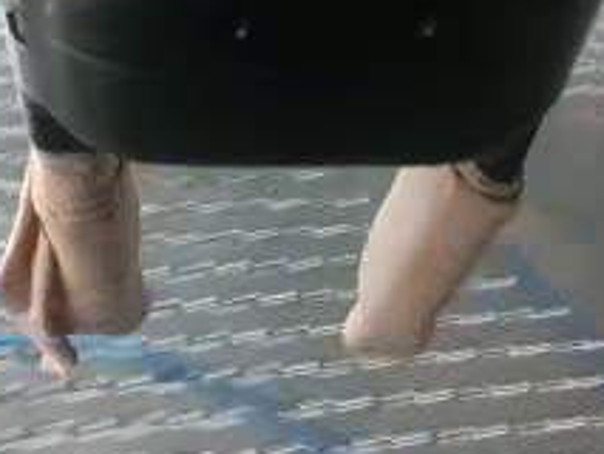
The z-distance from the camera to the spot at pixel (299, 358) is 29 cm.
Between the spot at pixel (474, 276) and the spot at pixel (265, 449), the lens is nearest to the spot at pixel (265, 449).
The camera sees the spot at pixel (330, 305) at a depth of 30 cm.
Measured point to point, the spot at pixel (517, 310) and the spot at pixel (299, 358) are 8 cm apart.
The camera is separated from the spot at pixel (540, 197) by 36 cm.
